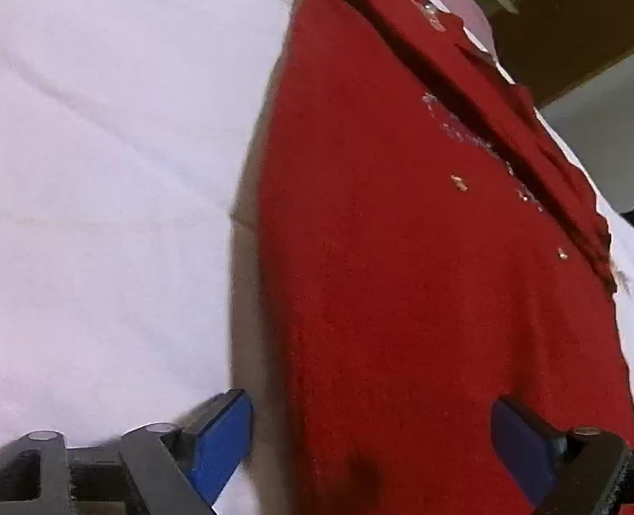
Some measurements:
> camera to the point at 549,82 distance pls
I need it in inches. Answer in JSON.
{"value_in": 136.7}
> Work out how far the point at 481,214 is from the camera's viewpoint. I need it in inches. Answer in JSON.
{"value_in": 13.5}
> Nearer to camera: the point at 525,262, or the point at 45,131? Answer in JSON.
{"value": "point at 45,131"}
> camera to the point at 147,215 distance pls
I need it in inches. Answer in JSON.
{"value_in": 6.3}
> In this picture, how far from the camera is the point at 119,475 (inches)? Answer in JSON.
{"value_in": 3.5}
